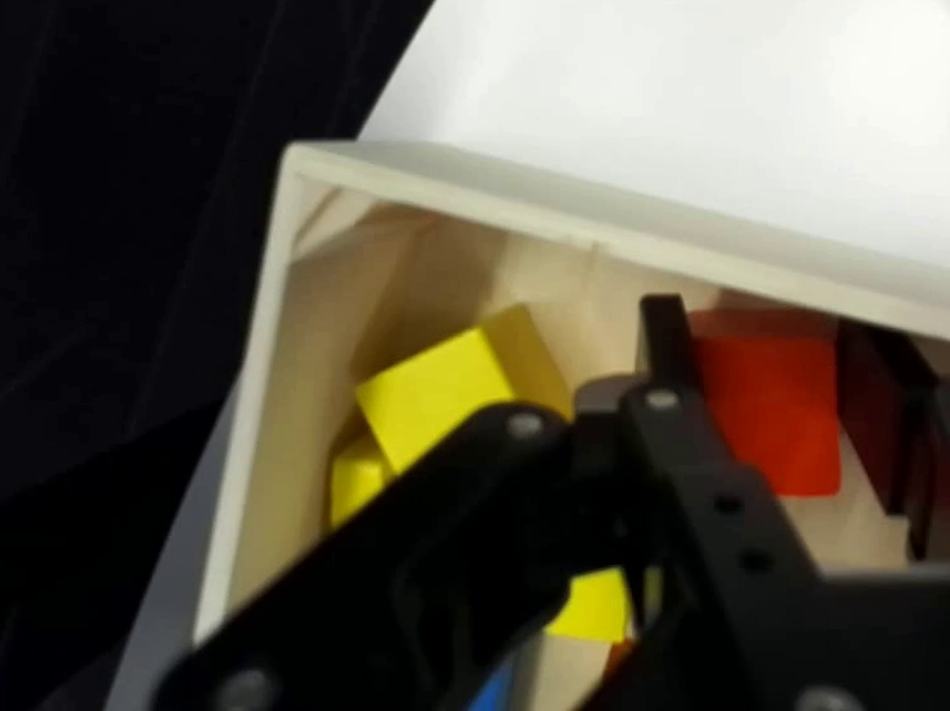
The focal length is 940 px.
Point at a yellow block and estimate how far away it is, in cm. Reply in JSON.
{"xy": [486, 367], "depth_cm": 17.3}
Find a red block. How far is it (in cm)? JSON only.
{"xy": [766, 373], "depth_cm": 16.5}
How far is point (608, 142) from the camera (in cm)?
19.6
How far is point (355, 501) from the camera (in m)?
0.186
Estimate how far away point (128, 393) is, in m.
1.129
